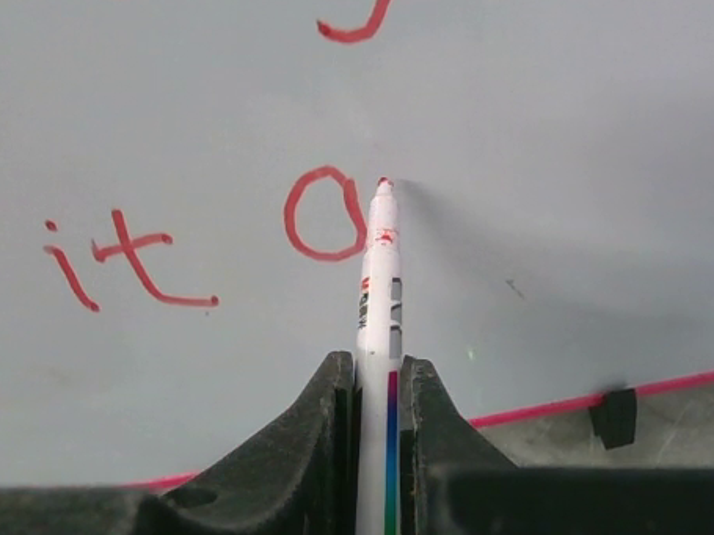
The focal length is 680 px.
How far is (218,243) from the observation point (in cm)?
20.9

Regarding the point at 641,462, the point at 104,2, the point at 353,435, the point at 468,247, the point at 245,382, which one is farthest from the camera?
the point at 641,462

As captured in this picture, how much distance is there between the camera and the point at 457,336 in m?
0.241

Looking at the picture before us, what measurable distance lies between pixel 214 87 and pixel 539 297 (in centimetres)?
12.6

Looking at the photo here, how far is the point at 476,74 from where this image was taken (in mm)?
182

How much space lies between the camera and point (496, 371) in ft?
0.831

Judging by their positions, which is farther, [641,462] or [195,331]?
[641,462]

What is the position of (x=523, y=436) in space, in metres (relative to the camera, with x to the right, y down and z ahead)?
(0.074, 0.075, 0.294)

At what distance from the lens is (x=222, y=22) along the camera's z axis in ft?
0.556

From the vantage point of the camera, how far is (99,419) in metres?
0.252

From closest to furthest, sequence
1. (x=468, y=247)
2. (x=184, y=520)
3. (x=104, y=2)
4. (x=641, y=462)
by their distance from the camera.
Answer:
1. (x=184, y=520)
2. (x=104, y=2)
3. (x=468, y=247)
4. (x=641, y=462)

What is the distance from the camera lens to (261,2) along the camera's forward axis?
0.548ft

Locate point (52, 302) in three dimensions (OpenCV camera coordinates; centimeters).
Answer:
(-9.4, 1.1, 21.8)

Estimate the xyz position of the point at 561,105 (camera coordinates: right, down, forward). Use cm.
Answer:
(5.8, -4.5, 18.9)

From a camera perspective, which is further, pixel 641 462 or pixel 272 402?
pixel 641 462

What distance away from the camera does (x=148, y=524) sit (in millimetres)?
42

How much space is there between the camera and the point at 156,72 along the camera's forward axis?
0.578 feet

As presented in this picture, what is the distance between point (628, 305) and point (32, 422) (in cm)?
21.8

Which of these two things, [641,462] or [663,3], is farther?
[641,462]

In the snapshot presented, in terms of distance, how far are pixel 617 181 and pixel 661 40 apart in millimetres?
44

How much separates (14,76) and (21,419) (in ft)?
0.426

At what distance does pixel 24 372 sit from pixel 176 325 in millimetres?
55

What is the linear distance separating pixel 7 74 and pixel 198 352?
0.337ft
